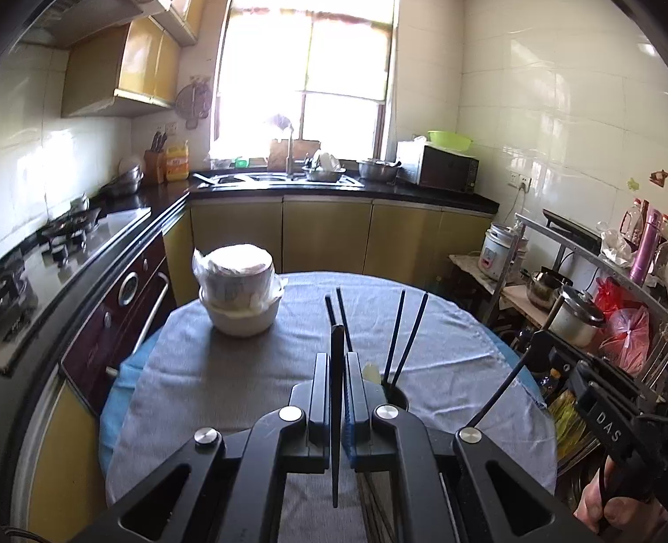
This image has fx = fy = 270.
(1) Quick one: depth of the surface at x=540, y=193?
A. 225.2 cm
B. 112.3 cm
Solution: B.
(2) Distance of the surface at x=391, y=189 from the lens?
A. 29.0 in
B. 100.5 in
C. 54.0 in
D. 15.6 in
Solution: C.
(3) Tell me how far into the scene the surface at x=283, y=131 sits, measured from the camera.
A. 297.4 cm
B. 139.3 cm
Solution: B.
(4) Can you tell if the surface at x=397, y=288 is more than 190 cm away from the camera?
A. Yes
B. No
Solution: B.
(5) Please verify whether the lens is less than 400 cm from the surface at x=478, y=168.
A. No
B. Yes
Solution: B.
